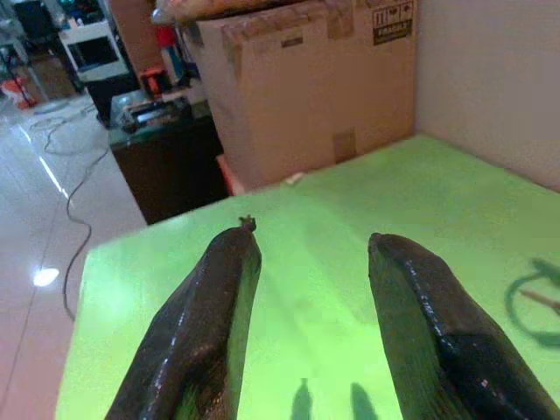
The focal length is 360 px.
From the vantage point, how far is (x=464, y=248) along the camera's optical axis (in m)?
0.415

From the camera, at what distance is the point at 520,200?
0.468 meters

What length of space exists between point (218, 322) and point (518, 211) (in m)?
0.501

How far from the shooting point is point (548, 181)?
0.486m

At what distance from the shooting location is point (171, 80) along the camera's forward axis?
1.108 meters

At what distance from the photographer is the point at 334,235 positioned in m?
0.469

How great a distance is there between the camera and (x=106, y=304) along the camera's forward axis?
0.432 metres

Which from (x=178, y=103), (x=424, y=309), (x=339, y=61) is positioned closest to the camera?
(x=424, y=309)

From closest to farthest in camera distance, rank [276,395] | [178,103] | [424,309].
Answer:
[424,309]
[276,395]
[178,103]

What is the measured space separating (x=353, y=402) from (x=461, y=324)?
26.5 cm

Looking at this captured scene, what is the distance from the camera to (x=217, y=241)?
0.282 ft

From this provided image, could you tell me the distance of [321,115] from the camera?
0.584m

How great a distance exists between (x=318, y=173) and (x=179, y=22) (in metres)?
0.389

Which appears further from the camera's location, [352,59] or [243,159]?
[243,159]

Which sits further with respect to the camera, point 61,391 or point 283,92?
point 283,92

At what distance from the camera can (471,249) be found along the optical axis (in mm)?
410

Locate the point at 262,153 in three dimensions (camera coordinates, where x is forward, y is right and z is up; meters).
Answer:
(0.579, -0.033, 0.096)

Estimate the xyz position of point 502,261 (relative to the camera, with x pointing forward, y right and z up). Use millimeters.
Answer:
(388, 242, -54)

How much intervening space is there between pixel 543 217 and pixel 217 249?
489 millimetres

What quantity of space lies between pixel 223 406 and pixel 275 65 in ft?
1.694

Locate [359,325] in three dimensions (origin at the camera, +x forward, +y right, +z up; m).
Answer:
(0.349, 0.075, -0.111)

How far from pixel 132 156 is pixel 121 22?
0.473 m

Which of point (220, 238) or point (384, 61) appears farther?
point (384, 61)
